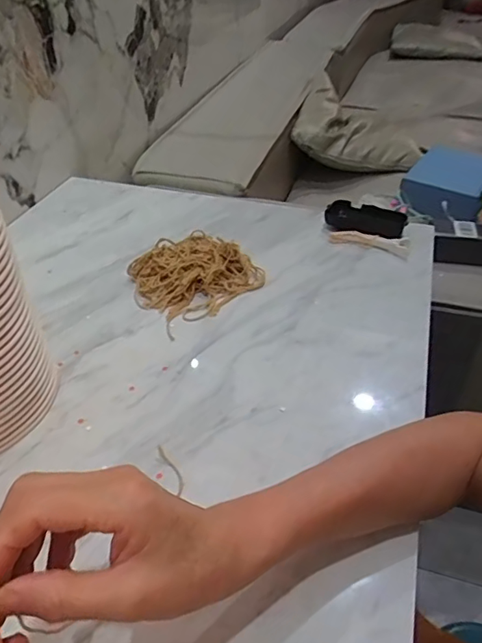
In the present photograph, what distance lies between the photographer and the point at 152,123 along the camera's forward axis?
3.751ft

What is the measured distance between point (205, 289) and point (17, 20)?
0.480 metres

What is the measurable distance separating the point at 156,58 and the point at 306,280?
0.736 m

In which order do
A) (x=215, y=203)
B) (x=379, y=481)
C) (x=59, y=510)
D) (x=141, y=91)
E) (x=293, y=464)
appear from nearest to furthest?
(x=59, y=510), (x=379, y=481), (x=293, y=464), (x=215, y=203), (x=141, y=91)

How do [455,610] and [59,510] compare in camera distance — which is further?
[455,610]

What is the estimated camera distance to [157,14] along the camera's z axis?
3.555 ft

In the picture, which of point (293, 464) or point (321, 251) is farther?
point (321, 251)

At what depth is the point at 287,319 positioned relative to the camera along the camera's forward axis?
0.586m

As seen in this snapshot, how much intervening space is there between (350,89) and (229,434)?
1947 millimetres

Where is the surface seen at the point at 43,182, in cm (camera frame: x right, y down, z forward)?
(-32.2, -22.7, 83.9)

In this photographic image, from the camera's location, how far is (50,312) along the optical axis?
59.6 cm

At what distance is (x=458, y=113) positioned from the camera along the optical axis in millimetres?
1760

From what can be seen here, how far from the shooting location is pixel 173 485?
1.404 feet

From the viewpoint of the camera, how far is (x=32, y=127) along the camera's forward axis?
77.3cm

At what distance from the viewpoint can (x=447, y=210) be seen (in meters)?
1.152

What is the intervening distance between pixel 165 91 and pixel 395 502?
1076mm

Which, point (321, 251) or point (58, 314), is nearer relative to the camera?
point (58, 314)

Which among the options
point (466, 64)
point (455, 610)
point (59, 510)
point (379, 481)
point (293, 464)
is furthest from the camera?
point (466, 64)

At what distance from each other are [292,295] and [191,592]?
40.5cm

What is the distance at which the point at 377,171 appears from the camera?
4.331 feet

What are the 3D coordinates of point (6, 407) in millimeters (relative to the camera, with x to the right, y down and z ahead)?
(-208, 76, 455)

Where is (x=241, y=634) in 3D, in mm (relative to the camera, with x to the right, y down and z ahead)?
(0, 210, 344)

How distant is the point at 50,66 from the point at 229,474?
693 millimetres
